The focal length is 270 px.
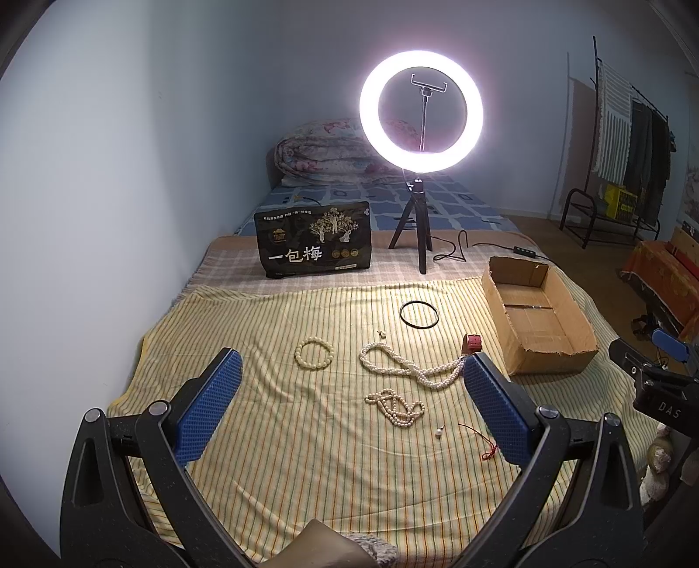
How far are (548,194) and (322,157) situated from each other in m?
1.927

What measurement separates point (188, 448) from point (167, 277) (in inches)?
21.29

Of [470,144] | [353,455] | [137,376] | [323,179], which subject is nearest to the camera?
[353,455]

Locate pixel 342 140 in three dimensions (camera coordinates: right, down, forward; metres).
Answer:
(-0.038, -0.637, 1.163)

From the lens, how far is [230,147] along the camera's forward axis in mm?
777

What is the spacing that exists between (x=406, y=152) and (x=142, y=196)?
0.528 metres

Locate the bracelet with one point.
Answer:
[313,353]

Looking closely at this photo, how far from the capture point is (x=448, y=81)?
1.315 feet

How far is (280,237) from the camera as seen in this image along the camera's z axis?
0.537 metres

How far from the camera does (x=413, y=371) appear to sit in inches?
13.92

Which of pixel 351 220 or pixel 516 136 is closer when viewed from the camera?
pixel 351 220

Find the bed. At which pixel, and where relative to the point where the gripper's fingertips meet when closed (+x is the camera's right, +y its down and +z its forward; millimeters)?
(245, 315), offset (-190, 37, 331)

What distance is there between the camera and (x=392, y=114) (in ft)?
4.882

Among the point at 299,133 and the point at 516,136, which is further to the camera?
the point at 516,136

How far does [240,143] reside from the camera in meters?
0.858

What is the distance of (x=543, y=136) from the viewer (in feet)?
4.946

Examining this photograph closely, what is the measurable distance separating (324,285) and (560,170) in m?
2.323

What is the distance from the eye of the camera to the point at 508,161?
1.666 metres

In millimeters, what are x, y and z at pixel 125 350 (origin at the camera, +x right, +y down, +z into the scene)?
(-383, 127, 326)
